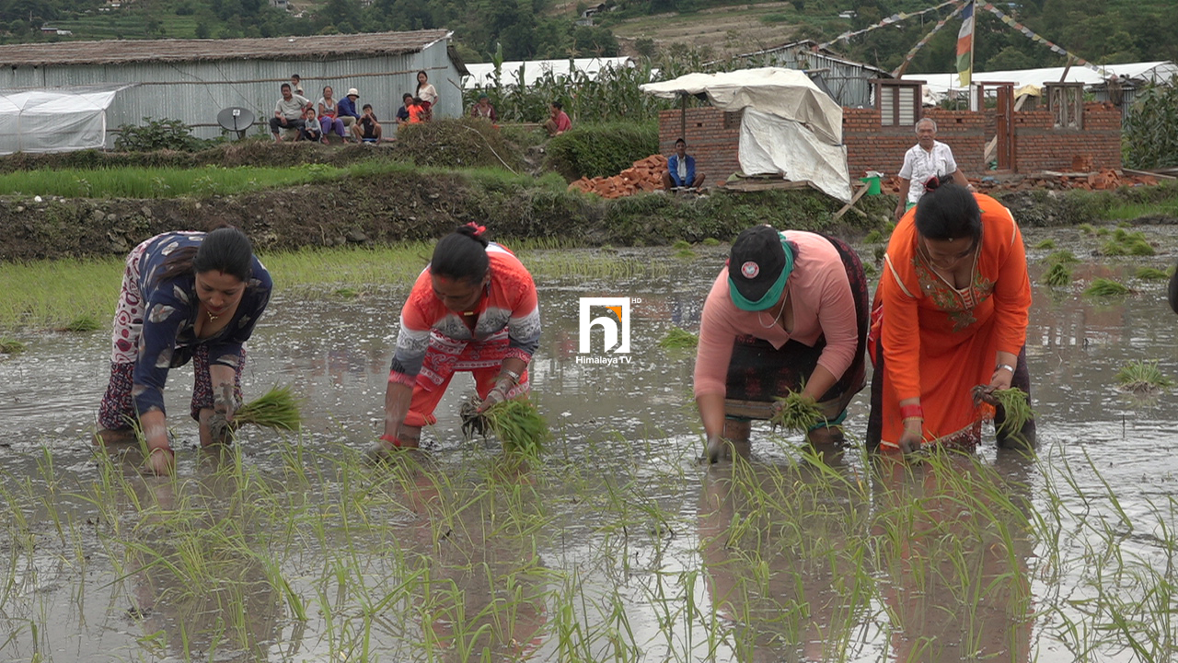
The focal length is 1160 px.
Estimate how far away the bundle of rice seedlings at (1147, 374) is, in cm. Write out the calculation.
Opposite edges: (1115, 381), (1173, 381)
Physical size ≈ 26.7 cm
Size in pixels = 1173 − 1115 = 58 px
Distance from the camera = focal length × physical size ÷ size in pixels = 1160 × 26.7 ÷ 58 = 534.0 cm
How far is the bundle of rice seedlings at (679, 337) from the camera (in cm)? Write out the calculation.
Opposite edges: (660, 339), (698, 340)
Physical size ≈ 22.3 cm
Size in pixels = √((698 − 660)² + (340 − 339)²) = 38 px
Distance from the camera = focal length × physical size ÷ size in pixels = 1160 × 22.3 ÷ 38 = 680.7 cm
